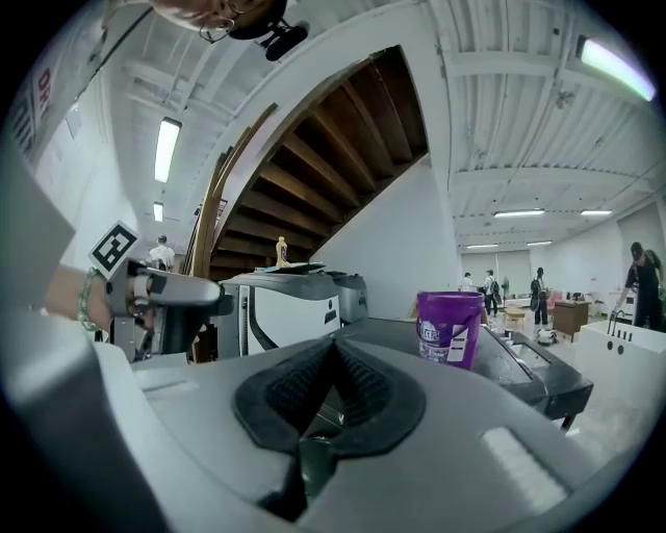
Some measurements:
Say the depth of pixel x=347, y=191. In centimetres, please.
157.5
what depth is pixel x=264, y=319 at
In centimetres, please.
63.9
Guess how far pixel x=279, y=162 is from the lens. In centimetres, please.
107.4
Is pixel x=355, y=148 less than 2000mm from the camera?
yes
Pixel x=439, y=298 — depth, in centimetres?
28.9
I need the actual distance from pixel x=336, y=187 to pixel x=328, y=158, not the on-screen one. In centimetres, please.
28.5
